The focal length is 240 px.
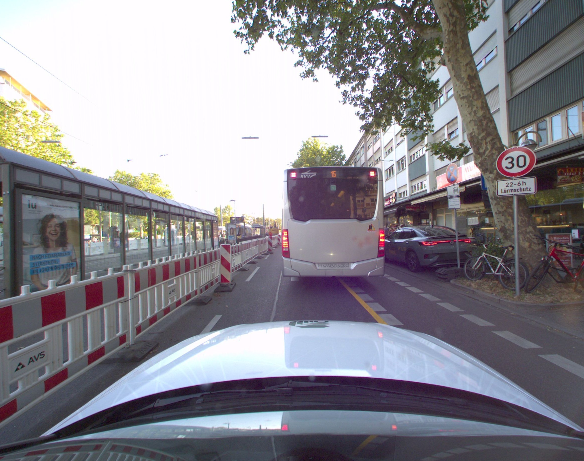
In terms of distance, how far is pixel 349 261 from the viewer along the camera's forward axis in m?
5.79

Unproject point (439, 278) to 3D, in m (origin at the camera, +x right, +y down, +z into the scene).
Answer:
(4.34, 1.38, 6.86)

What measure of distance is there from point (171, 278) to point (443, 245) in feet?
24.7

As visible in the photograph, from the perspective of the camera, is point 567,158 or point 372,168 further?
point 567,158

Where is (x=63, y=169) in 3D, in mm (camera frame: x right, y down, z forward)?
(-4922, -1308, 5556)

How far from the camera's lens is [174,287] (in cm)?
438

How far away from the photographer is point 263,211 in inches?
2336

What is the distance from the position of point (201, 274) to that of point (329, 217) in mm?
3357

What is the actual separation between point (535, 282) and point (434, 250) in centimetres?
274

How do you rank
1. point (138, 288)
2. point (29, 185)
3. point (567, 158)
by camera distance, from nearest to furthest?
point (138, 288)
point (29, 185)
point (567, 158)

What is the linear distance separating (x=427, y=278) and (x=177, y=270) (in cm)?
671

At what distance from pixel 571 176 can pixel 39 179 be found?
13.9 meters

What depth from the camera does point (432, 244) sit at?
24.3ft

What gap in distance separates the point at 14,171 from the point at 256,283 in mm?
5151

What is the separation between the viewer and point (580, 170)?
7.31 metres

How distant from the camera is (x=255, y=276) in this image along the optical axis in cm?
827

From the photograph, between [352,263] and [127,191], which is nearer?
[352,263]

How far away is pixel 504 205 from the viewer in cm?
493

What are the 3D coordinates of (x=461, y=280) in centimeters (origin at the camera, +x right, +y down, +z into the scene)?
(453, 131, 623)

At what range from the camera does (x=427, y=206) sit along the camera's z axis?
18.7 metres

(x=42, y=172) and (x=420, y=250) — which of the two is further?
(x=420, y=250)

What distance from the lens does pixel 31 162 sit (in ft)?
15.9

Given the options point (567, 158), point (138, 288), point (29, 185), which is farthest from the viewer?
point (567, 158)
